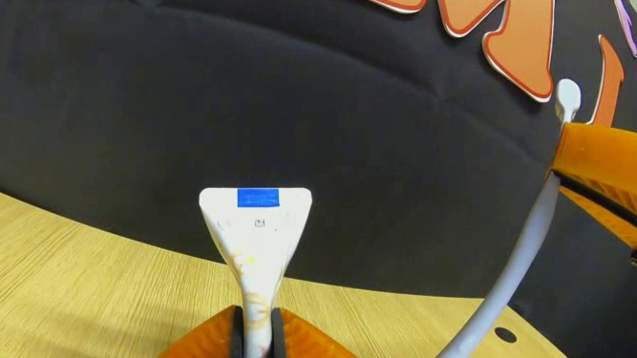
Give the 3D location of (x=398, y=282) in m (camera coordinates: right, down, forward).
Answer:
(0.143, 0.193, 0.482)

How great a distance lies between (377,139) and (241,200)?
25.9 centimetres

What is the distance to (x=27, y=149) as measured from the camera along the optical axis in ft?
0.927

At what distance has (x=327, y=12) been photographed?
0.298 metres

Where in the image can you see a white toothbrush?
(503,286)

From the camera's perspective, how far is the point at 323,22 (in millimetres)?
302

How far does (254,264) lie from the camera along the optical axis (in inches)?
4.83

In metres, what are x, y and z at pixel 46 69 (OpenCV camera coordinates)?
(-0.342, -0.174, 0.255)

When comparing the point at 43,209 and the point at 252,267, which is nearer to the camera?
the point at 252,267

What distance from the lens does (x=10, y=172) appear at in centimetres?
28.6

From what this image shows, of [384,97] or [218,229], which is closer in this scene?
[218,229]

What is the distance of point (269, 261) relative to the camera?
12.5 cm

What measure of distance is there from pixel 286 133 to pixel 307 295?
10.09 inches

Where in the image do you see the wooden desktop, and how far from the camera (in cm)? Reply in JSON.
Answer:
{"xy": [21, 315], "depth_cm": 15.4}

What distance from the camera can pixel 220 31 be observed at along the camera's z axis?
28.9 cm

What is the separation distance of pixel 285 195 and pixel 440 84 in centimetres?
30.3

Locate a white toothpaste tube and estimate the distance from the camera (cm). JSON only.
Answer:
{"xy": [256, 234], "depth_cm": 13.0}

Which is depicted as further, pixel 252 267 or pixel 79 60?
pixel 79 60

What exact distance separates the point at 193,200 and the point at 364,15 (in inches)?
12.98

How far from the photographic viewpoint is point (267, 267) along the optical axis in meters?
0.124
